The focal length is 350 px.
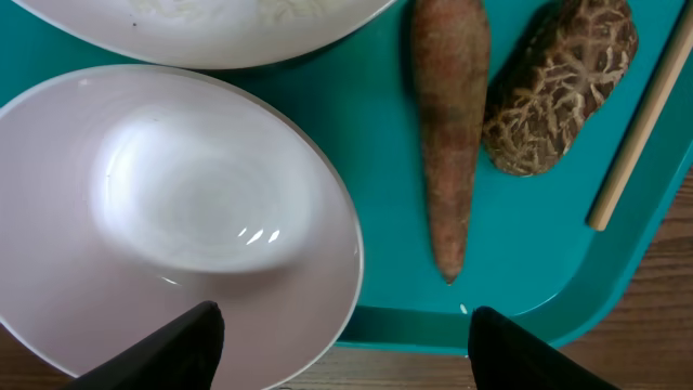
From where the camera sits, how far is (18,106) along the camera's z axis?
0.089 metres

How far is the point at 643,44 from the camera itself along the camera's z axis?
0.465 feet

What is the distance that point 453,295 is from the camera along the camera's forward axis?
0.180 meters

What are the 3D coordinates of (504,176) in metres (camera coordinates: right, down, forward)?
(0.070, -0.009, 0.158)

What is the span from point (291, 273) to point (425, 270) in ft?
0.216

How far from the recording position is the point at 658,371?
21.4 cm

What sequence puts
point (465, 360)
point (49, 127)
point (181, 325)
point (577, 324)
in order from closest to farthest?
point (181, 325) → point (49, 127) → point (577, 324) → point (465, 360)

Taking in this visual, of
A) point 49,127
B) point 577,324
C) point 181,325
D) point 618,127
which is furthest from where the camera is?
point 577,324

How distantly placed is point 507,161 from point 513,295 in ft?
0.277

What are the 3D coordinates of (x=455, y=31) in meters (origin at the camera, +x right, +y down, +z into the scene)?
(0.034, -0.051, 0.110)

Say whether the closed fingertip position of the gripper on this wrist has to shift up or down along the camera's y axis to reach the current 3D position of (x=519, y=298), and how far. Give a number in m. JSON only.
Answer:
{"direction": "down", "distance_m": 0.020}

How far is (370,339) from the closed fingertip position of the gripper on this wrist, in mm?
82

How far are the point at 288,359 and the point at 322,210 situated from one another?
0.058 m

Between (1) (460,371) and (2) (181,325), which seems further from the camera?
(1) (460,371)

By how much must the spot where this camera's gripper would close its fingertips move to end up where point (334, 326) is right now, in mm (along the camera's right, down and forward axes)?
(-4, 13, 30)

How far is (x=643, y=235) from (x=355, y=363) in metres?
0.154

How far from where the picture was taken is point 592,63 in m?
0.116

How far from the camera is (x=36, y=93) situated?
8.8 centimetres

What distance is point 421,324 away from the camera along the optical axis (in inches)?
7.02

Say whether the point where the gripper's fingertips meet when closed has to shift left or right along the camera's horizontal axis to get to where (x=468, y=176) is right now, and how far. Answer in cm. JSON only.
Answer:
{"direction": "right", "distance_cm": 4.8}

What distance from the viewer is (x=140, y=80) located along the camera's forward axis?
96 millimetres

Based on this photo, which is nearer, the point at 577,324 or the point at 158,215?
the point at 158,215

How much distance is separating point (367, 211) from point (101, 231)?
4.33 inches

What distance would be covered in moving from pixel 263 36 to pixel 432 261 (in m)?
0.123

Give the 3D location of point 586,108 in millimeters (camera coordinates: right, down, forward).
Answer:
(84, -30, 122)

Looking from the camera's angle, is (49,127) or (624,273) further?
(624,273)

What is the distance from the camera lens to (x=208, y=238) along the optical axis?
15.5 centimetres
